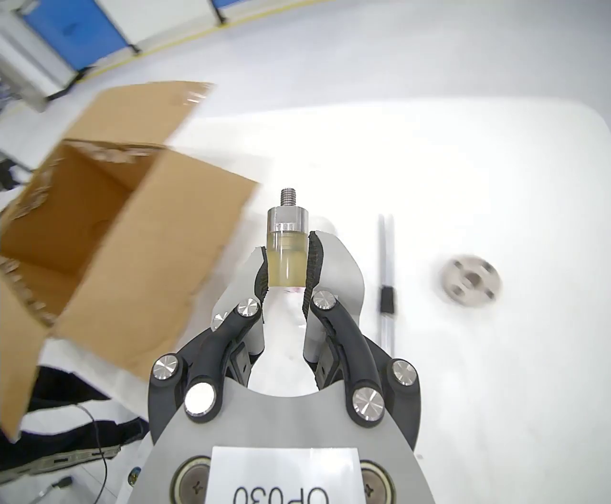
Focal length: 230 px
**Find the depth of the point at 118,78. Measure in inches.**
approximately 106.3 in

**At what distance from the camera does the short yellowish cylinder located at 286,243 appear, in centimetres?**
approximately 12.0 cm

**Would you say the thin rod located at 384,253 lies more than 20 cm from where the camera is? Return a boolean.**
true

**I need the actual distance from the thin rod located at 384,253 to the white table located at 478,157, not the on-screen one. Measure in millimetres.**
approximately 204 mm

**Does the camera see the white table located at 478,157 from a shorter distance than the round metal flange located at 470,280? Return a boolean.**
false

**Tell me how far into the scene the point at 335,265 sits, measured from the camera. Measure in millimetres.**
approximately 94 mm

